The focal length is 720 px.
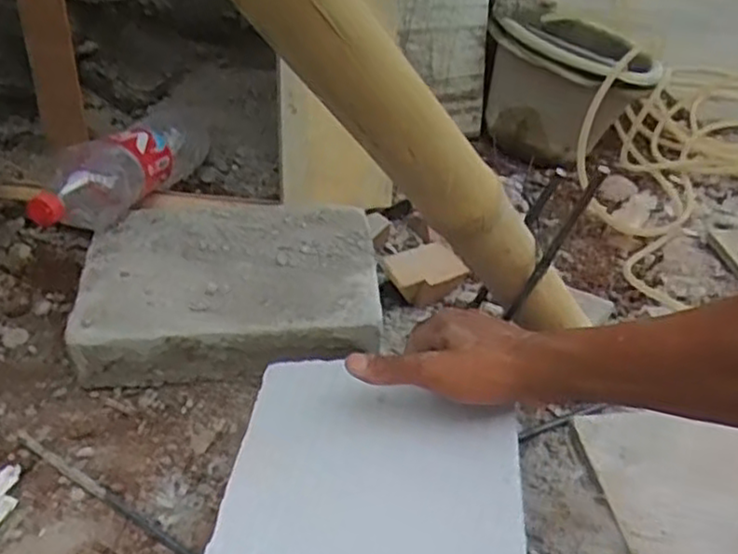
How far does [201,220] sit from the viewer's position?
821mm

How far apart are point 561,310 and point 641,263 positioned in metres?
0.38

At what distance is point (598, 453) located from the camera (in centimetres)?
65.5

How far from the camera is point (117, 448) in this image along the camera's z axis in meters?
0.68

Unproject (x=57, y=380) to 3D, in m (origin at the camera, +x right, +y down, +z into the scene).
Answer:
(-0.326, 0.108, 0.757)

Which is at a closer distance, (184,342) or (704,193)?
(184,342)

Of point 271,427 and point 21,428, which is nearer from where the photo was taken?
point 271,427

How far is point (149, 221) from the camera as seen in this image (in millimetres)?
820

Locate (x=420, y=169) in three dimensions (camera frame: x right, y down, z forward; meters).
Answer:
(0.034, -0.070, 0.469)

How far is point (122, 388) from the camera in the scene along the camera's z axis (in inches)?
28.83

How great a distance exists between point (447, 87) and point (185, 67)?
15.52 inches

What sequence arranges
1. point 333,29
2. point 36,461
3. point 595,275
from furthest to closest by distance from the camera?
point 595,275 → point 36,461 → point 333,29

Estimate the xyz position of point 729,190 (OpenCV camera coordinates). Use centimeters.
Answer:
(53.7, -12.8, 107.9)

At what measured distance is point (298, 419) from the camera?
53.8cm

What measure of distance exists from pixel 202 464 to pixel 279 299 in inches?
6.88

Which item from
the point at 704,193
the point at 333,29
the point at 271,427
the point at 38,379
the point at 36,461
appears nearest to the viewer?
the point at 333,29

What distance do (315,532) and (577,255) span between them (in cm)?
60.4

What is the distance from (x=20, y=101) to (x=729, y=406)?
3.148 ft

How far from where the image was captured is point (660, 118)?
3.888 feet

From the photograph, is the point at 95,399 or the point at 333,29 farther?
the point at 95,399

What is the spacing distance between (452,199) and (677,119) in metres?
0.89

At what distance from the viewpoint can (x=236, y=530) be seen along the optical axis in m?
0.47

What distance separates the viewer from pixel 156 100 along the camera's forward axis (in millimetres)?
1081
